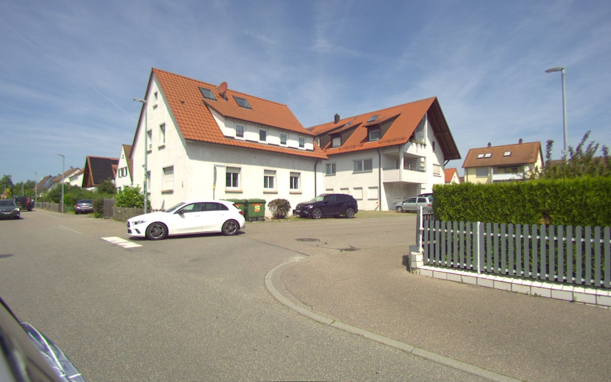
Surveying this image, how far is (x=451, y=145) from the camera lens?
121ft

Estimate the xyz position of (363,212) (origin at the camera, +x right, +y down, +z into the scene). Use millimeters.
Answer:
(6053, 2102, 30584)

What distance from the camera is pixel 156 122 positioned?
20395mm

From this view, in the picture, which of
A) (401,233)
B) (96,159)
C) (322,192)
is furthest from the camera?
(96,159)

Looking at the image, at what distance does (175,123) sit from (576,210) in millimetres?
17921

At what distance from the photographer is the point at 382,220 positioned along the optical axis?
21704 mm

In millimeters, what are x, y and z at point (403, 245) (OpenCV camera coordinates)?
(3391, 1788, 10462)

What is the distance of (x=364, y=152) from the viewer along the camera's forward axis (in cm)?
3238

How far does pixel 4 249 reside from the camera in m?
9.72

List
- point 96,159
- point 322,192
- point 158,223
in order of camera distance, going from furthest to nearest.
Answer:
point 96,159
point 322,192
point 158,223

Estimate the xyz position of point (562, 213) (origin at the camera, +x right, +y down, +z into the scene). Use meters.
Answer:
(4.01, 0.36, 4.88)

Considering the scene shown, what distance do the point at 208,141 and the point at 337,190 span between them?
19.4 meters

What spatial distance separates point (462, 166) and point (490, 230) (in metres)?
55.2

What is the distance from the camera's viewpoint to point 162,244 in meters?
10.3

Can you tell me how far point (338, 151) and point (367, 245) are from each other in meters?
25.0

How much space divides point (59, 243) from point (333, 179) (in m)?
27.1

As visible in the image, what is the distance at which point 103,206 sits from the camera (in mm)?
22075

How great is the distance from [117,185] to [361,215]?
1571 inches

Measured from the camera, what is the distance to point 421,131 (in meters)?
33.5

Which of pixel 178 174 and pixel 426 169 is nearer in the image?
pixel 178 174

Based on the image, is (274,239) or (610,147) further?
(274,239)

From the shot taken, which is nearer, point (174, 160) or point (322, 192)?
point (174, 160)

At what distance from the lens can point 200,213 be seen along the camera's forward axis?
1211 cm
